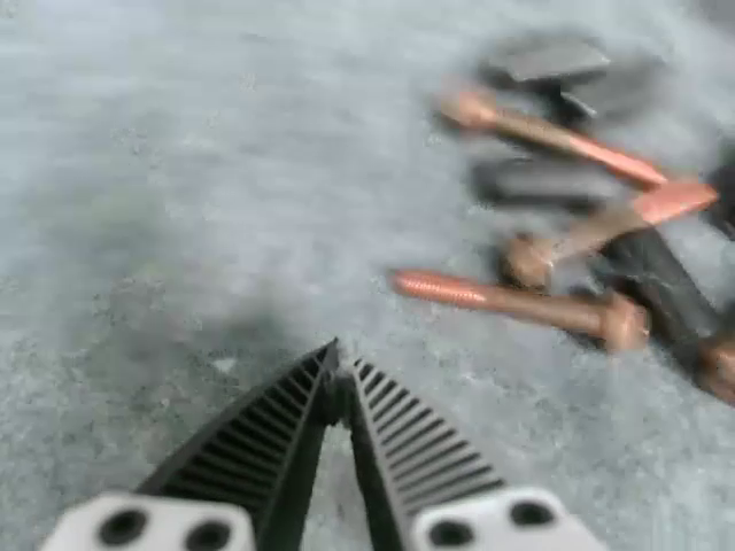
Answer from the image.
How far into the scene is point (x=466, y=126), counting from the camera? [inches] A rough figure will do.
7 inches.
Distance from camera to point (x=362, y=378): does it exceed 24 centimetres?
Nope.
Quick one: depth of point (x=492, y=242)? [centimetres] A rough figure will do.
16 centimetres.
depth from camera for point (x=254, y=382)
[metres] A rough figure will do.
0.16 metres.
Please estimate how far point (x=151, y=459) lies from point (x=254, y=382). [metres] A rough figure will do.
0.04 metres.
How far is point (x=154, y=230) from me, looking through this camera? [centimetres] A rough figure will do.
17 centimetres.
